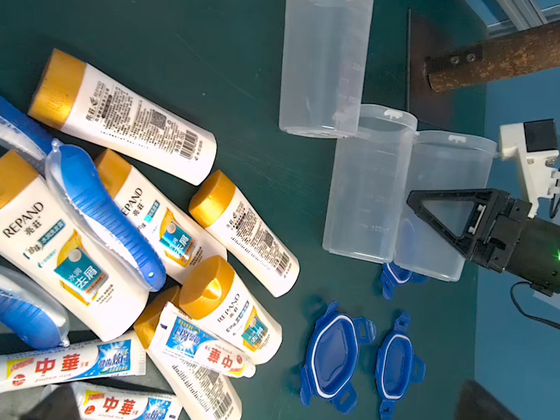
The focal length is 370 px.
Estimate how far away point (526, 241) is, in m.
0.325
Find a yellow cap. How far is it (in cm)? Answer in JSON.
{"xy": [7, 177], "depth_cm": 20.1}
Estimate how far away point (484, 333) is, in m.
0.686
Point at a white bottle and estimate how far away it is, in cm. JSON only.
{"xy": [81, 102], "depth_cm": 22.0}
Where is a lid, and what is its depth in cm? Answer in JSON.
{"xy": [212, 198], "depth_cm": 27.9}
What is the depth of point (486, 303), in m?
0.686
